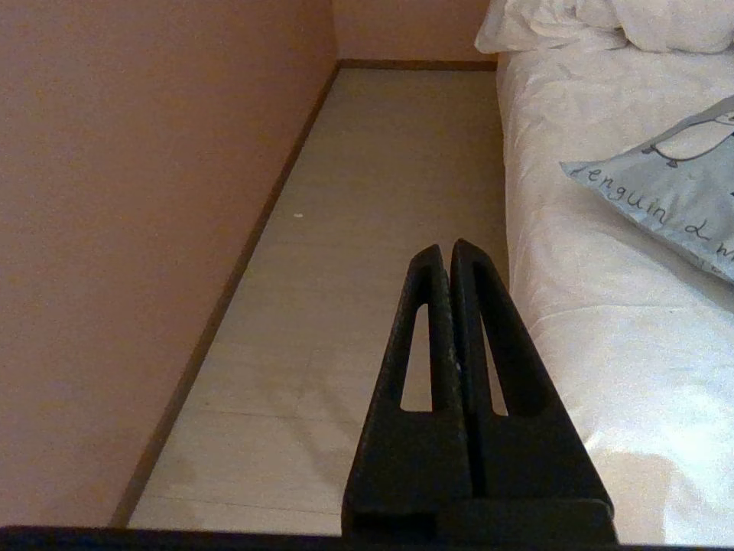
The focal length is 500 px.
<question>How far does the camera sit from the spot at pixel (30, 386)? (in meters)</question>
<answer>Somewhere near 0.743 m.</answer>
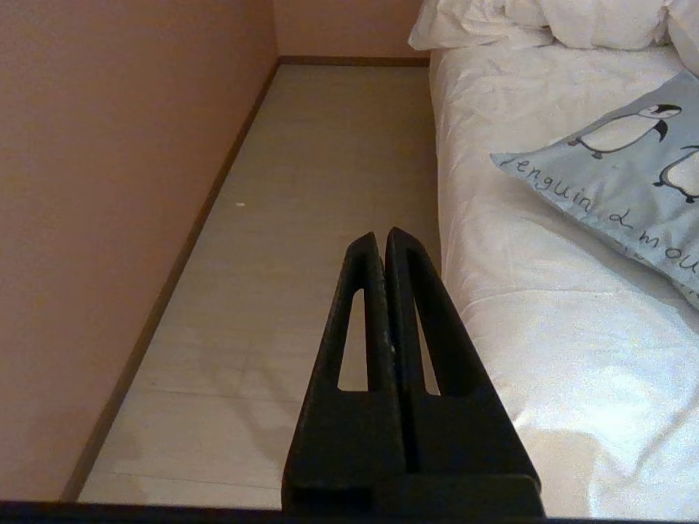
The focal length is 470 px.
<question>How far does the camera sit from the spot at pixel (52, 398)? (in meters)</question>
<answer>Somewhere near 0.846 m.</answer>
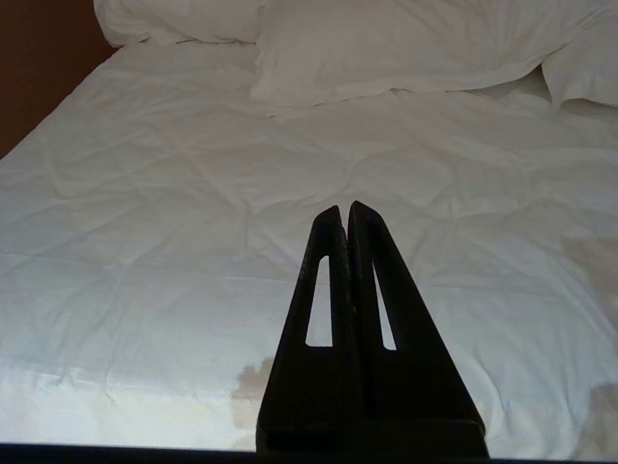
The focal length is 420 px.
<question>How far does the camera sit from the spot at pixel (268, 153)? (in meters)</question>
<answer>Somewhere near 0.762 m.</answer>
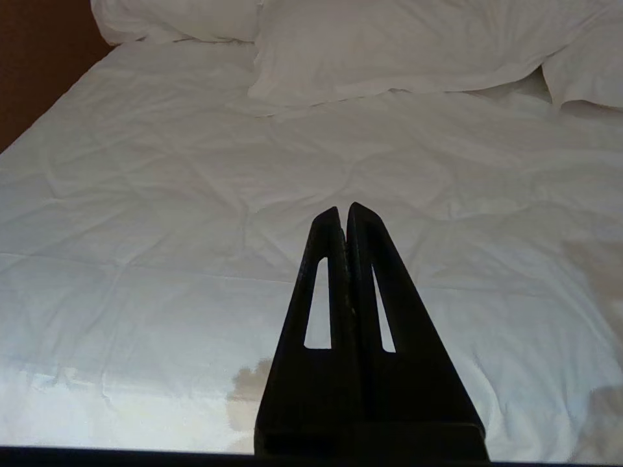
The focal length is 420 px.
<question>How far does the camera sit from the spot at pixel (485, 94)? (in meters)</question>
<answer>Somewhere near 0.890 m.</answer>
